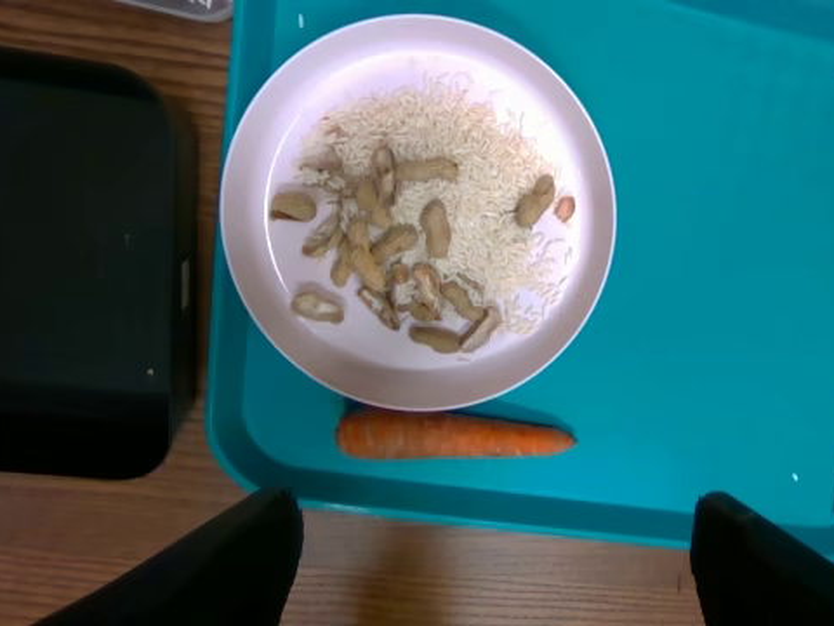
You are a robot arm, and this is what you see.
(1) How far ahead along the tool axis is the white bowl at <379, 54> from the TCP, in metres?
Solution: approx. 0.213 m
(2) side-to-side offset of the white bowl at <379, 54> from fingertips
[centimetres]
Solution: left 5.4 cm
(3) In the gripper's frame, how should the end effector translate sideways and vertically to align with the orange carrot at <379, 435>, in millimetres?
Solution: left 60 mm and down 110 mm
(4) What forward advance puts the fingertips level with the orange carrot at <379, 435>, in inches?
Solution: approx. 6.3 in
